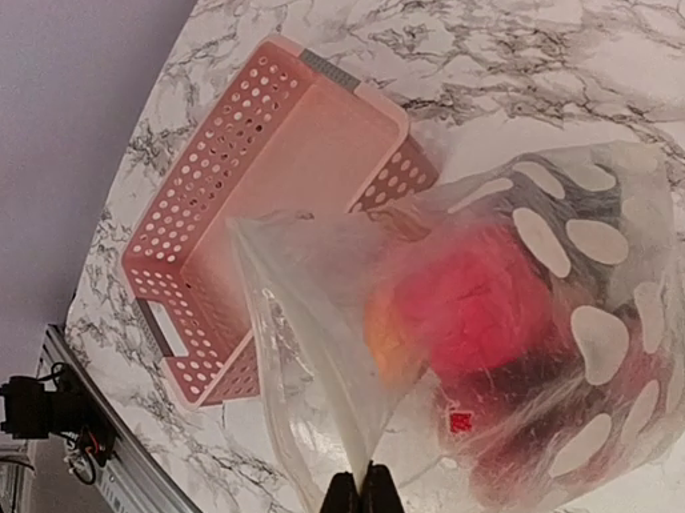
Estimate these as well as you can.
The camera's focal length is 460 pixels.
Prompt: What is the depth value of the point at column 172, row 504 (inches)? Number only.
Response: 18.4

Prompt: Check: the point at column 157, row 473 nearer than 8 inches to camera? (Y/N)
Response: N.

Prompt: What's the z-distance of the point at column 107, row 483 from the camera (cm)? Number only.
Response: 54.6

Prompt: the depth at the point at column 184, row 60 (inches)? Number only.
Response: 25.2

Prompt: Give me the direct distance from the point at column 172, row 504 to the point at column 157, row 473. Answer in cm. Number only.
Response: 4.4

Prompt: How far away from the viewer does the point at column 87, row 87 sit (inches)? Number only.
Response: 25.8

